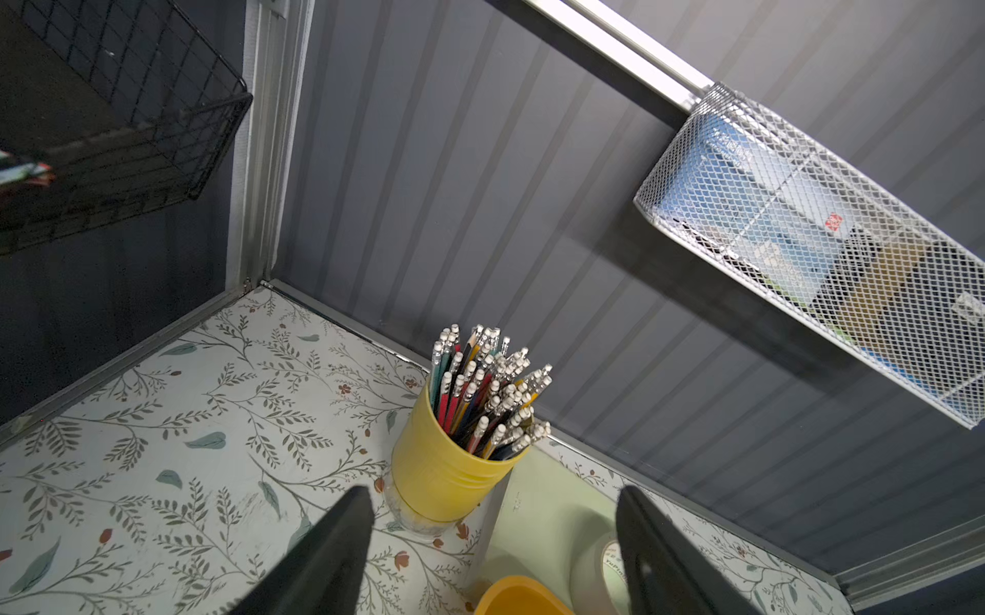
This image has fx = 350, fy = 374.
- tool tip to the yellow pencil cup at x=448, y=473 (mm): 224
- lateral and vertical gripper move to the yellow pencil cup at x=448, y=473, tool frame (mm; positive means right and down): -37, 168
